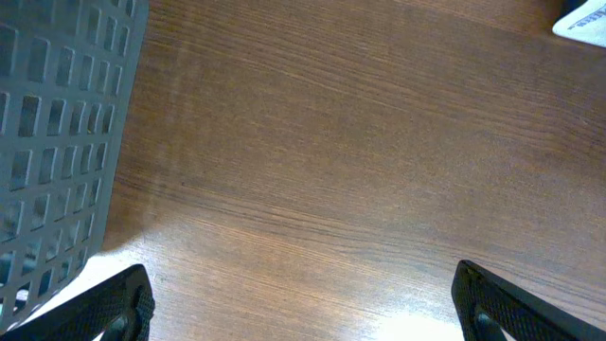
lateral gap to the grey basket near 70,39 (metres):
left: 0.17
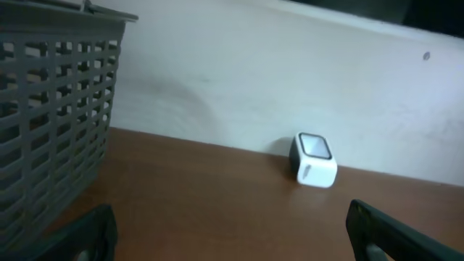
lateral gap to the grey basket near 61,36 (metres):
left: 0.16
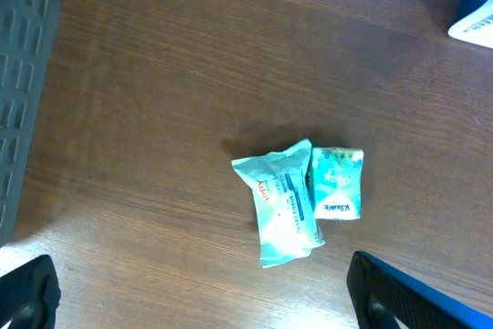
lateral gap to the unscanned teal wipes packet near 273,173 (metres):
right: 0.07
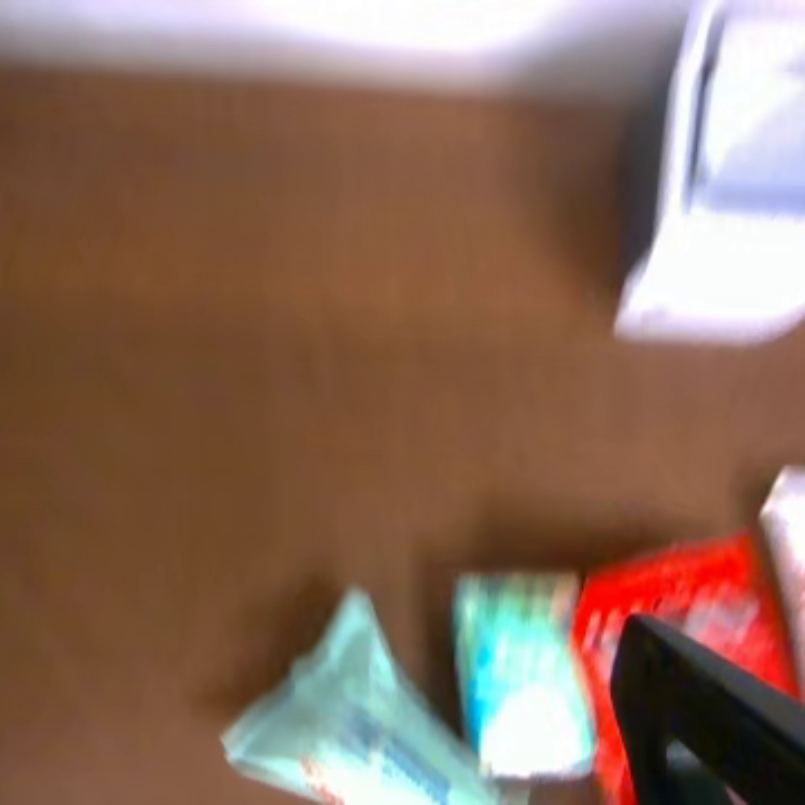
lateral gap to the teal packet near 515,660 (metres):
right: 0.09
